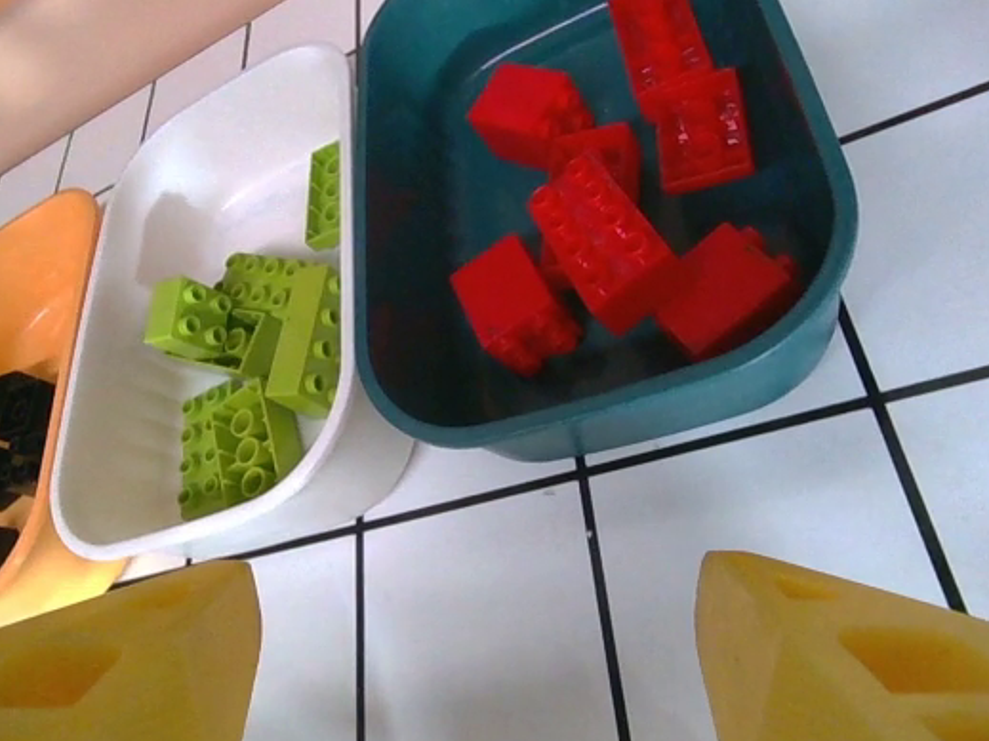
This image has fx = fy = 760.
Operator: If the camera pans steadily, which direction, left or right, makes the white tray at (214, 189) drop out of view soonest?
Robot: right
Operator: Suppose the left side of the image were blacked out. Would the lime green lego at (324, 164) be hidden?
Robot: yes
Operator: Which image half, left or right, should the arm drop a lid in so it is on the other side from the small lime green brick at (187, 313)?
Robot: right
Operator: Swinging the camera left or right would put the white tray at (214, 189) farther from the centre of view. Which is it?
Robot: right
